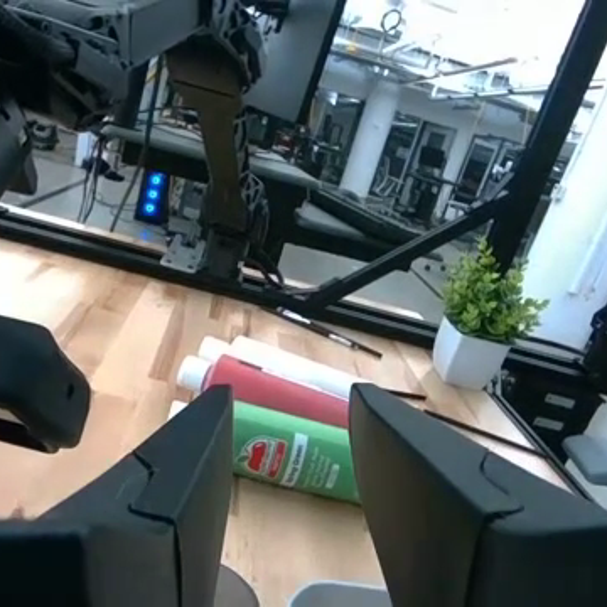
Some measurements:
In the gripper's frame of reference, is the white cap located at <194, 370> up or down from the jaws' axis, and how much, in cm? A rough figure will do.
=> In the tool frame, the vertical correction needed to align with the white cap located at <194, 370> is 15 cm down.
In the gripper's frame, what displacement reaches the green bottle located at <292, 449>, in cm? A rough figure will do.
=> Go 2 cm right, 16 cm down and 22 cm forward.
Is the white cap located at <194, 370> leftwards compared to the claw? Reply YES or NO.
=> YES
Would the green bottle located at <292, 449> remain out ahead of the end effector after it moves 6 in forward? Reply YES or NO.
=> YES
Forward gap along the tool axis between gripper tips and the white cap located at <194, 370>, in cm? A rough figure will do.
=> Something like 32 cm.
